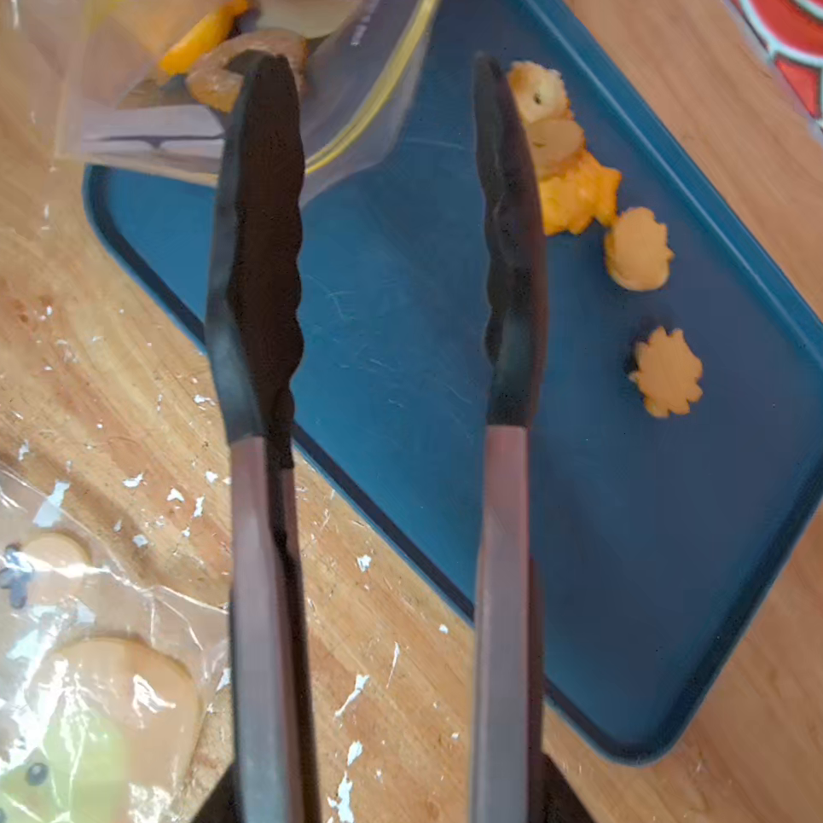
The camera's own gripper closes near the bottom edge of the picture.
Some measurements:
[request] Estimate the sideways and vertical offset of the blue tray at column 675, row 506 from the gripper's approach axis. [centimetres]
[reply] 15.5 cm to the right, 7.6 cm down
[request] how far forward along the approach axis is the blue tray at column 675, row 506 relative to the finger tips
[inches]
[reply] around 8.4 in
